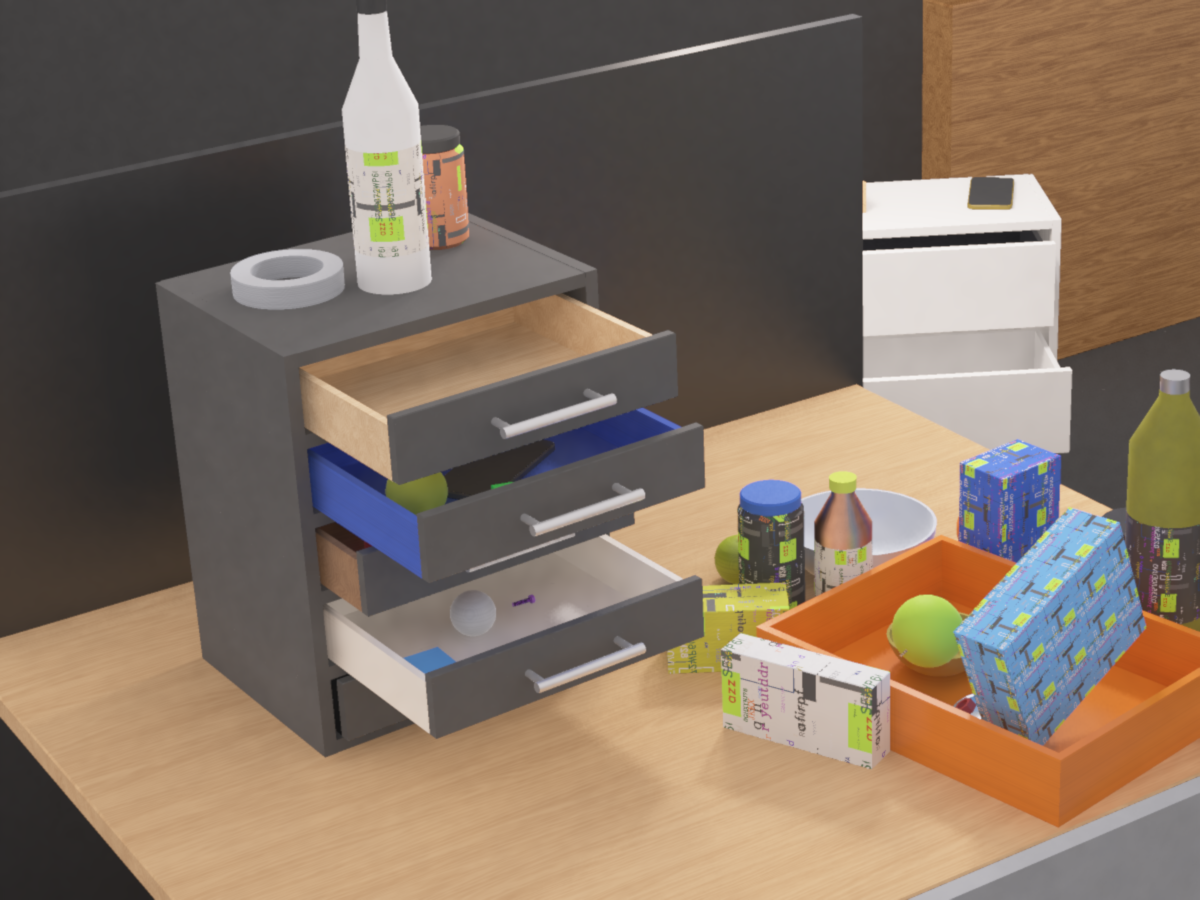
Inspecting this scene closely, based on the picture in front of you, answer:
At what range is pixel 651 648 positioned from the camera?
8.292ft

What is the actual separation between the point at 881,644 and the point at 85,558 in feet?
3.011

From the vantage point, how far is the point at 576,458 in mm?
2566

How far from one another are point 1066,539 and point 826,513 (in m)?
0.324

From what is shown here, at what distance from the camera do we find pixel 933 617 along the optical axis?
257.2 centimetres

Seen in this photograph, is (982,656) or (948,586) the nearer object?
(982,656)

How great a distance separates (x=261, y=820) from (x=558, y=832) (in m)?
0.298

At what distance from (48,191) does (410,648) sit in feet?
2.125

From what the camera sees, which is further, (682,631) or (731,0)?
(731,0)

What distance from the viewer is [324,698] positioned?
2554mm

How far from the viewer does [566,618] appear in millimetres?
2614

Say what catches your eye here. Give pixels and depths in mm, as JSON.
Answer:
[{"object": "jar", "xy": [772, 537], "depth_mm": 2748}, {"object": "ball", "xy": [473, 613], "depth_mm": 2558}]

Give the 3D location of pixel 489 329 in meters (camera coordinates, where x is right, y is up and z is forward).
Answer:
(-0.118, 0.129, 2.676)

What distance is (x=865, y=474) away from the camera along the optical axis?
3.160m

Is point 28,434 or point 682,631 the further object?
point 28,434

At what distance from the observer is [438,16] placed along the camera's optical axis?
545.5 centimetres

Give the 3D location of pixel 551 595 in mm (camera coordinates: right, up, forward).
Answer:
(-52, -155, 2663)

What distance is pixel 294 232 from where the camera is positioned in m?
2.891
